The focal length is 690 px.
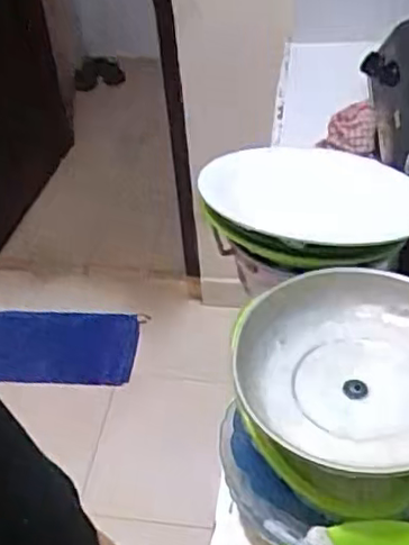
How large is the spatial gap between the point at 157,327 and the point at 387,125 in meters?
1.106

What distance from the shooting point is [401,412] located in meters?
0.549

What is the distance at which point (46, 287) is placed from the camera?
7.268 ft

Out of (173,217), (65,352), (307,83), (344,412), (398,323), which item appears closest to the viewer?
(344,412)

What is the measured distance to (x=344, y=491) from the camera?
575mm

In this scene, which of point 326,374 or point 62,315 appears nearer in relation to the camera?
point 326,374

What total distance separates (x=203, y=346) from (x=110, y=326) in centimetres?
26.9

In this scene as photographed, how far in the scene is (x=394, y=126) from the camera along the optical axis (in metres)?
1.045

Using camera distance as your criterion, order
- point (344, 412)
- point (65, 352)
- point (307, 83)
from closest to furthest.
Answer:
point (344, 412), point (307, 83), point (65, 352)

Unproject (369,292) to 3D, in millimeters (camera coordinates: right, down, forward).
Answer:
(151, 19, 629)

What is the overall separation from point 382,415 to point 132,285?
1.610 m

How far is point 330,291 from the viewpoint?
636 mm

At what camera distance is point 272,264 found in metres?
0.732

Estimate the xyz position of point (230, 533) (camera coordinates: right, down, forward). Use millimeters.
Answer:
(26, 253, 651)

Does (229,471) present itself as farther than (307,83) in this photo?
No

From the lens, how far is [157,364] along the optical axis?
1936 millimetres

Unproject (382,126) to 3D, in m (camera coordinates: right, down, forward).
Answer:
(0.269, -0.220, 1.053)

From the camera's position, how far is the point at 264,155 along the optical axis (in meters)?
0.844

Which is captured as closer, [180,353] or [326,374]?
[326,374]

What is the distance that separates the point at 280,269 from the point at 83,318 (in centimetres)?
127.4

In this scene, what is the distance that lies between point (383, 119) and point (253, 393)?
621mm

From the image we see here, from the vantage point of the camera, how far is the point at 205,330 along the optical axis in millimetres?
1965

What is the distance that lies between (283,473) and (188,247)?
57.53 inches
